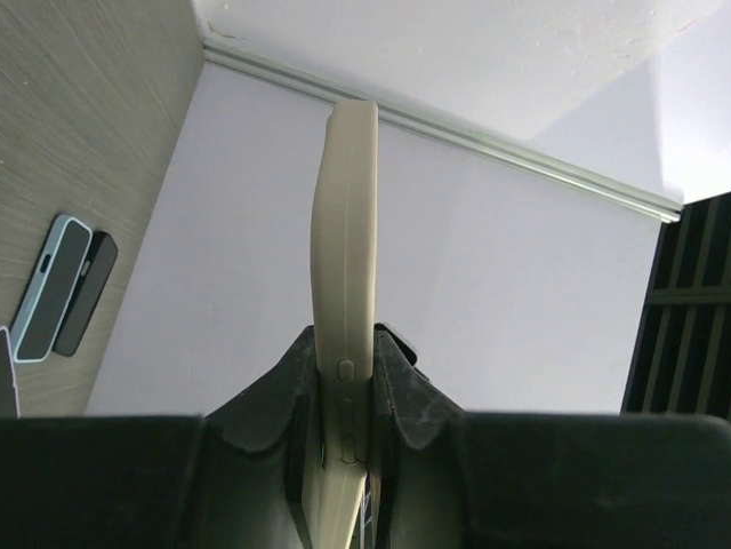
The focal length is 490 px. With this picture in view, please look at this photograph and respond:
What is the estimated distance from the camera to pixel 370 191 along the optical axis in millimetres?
99

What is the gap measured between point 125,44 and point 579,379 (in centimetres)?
90.2

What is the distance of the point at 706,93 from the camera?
650mm

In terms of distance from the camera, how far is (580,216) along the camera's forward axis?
96.5 centimetres

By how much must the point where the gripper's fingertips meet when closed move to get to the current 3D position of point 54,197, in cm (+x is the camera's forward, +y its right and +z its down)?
(31.8, -29.5, -9.4)

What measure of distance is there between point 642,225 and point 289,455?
108.6 cm

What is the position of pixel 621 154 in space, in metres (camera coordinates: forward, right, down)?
(0.857, 0.441, -0.206)

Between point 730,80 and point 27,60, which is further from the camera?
point 730,80

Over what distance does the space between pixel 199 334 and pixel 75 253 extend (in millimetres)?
316

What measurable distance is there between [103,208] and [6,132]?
0.749 ft

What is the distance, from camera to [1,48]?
33.5 cm

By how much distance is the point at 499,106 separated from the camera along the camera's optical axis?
80.9 centimetres

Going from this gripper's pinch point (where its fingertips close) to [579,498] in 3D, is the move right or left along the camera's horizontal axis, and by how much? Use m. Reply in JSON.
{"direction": "right", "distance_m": 0.021}

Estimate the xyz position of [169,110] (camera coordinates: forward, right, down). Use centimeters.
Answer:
(72.1, -29.1, -24.3)

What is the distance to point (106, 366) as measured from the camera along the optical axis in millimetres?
778

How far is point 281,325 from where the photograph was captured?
0.839 m

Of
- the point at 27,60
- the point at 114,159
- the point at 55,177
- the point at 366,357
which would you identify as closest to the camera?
the point at 366,357

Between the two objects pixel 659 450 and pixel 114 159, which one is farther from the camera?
pixel 114 159

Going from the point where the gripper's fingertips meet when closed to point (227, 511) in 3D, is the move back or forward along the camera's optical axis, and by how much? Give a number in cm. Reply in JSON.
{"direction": "back", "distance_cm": 10.3}

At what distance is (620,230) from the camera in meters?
0.981

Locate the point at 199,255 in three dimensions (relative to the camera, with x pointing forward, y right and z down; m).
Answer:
(0.821, -0.280, -0.032)

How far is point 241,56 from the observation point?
84.2 cm

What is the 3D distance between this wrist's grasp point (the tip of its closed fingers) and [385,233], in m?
0.745

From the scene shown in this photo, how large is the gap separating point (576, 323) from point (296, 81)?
0.682m

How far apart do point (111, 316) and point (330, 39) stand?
536 mm

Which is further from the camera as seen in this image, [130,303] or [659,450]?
[130,303]

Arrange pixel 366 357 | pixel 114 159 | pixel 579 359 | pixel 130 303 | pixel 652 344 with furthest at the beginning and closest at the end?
pixel 652 344, pixel 579 359, pixel 130 303, pixel 114 159, pixel 366 357
